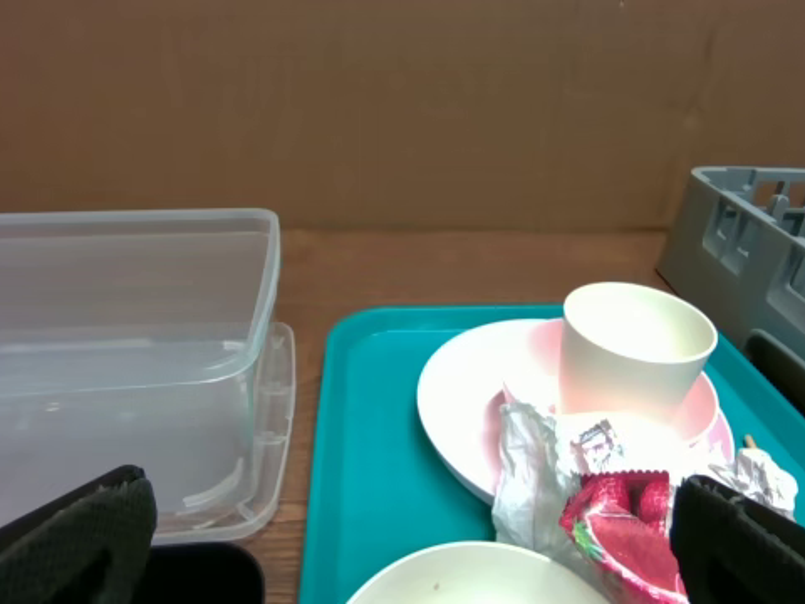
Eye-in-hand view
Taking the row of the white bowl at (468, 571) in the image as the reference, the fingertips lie above it.
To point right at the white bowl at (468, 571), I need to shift 0.022 m to the right and 0.120 m down.
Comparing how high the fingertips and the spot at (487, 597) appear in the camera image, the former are higher.
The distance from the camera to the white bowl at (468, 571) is 0.218 m.
